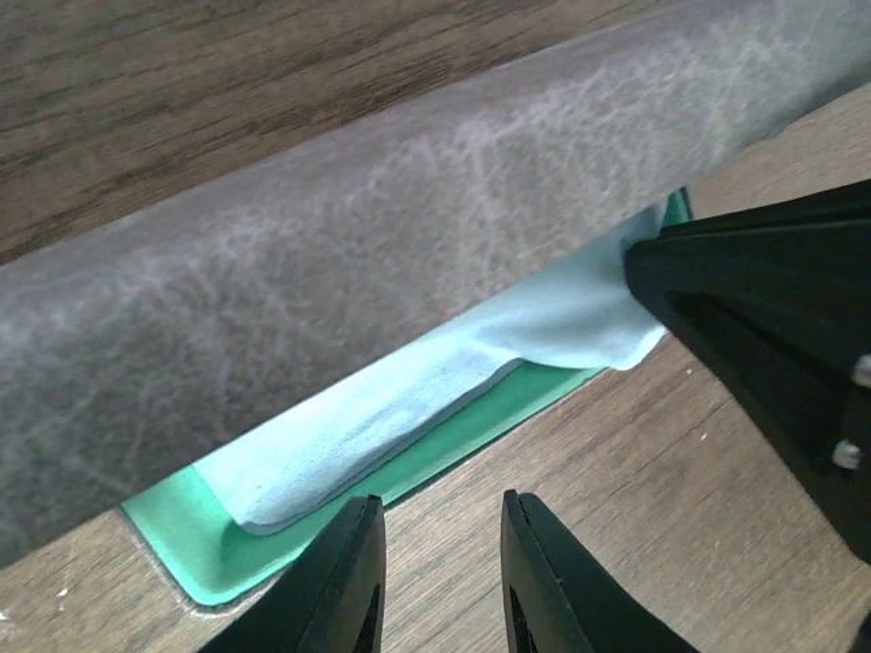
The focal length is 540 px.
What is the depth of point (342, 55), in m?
0.12
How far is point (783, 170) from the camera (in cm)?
19.1
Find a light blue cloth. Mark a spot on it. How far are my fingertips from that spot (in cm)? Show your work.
Where the fingertips would meet: at (444, 525), depth: about 9.5 cm
Light blue cloth: at (573, 316), depth: about 13.9 cm
Ahead = object depth - fingertip depth = 13.9 - 9.5 = 4.4 cm
Right of the fingertips: about 3.4 cm
Down from the fingertips: about -3.9 cm
Straight-line distance = sqrt(ahead^2 + right^2 + down^2) = sqrt(4.4^2 + 3.4^2 + (-3.9)^2) = 6.8 cm
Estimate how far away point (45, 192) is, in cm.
10.5
